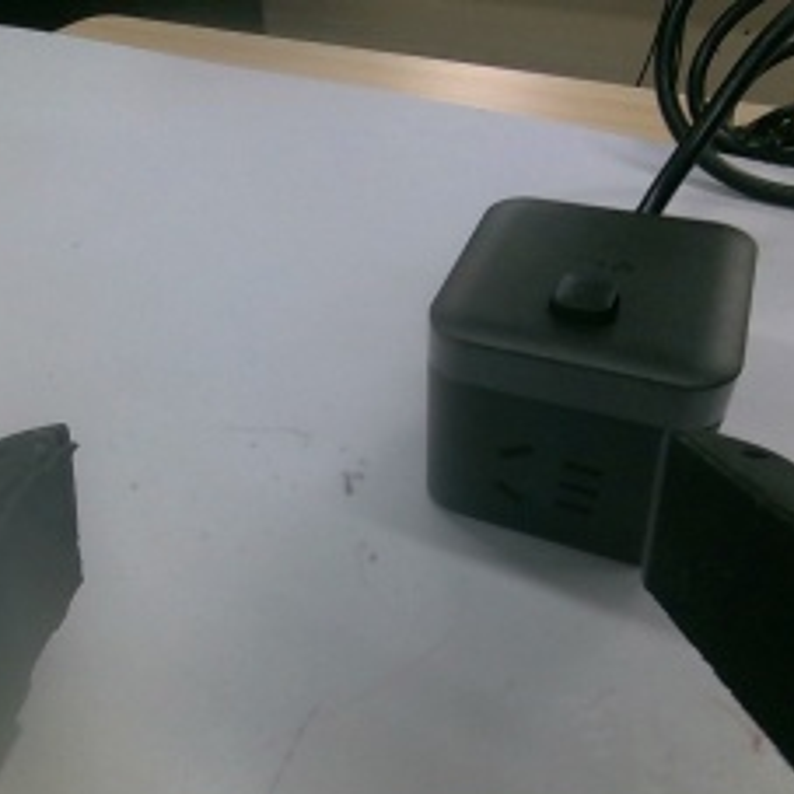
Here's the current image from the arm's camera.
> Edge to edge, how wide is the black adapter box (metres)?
0.056 m
